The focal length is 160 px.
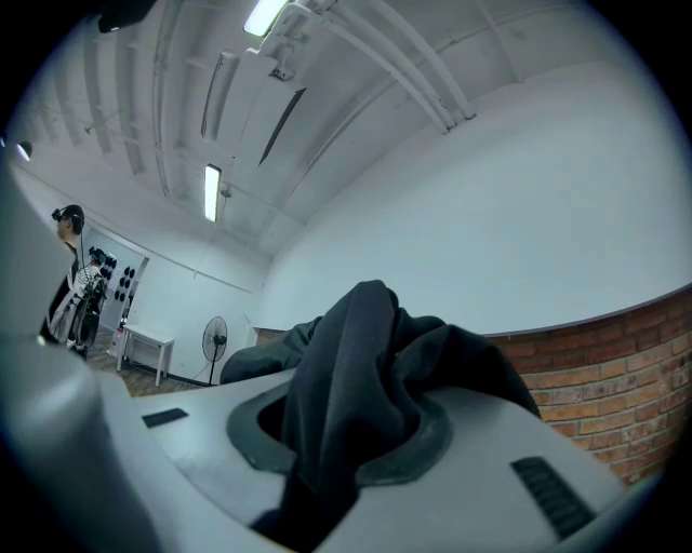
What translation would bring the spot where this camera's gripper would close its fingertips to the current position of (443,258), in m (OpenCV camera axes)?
(0.418, -0.149, 0.529)

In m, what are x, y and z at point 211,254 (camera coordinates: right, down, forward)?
(-2.766, -0.544, 2.734)

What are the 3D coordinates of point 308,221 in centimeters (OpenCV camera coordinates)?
(-59.2, -90.1, 236.7)

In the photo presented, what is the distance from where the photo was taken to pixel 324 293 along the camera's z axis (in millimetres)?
1267

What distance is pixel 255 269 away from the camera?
327.5 centimetres

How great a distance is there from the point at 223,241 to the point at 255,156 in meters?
2.447

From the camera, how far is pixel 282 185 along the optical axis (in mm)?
1849

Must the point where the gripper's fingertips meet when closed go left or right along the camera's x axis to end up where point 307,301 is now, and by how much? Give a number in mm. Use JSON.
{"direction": "left", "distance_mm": 354}

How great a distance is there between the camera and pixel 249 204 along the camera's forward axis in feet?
7.099

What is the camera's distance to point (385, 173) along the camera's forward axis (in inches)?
48.56

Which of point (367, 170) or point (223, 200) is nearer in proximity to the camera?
point (367, 170)

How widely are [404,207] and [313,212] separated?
164.5 cm

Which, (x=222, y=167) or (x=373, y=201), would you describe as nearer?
(x=373, y=201)

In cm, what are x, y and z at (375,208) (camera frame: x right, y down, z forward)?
(21.1, -54.0, 115.4)

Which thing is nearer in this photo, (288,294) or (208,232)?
(288,294)

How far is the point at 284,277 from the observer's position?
2.262m

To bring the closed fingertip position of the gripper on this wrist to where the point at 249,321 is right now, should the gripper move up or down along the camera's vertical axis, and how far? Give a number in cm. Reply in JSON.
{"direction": "down", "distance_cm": 76.9}

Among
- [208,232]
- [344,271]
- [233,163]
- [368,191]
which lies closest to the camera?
[344,271]

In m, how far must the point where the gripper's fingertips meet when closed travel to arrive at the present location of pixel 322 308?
1.135

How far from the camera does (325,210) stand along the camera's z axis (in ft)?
6.462

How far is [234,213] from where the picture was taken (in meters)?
2.345

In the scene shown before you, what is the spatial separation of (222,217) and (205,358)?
2.618 m

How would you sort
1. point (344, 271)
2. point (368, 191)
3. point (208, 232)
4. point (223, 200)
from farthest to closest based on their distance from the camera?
point (208, 232) > point (223, 200) > point (368, 191) > point (344, 271)

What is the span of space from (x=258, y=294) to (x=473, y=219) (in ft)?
11.884

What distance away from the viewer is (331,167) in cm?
157.8

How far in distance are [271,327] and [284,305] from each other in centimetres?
42.3

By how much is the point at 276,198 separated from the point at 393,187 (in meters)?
1.717
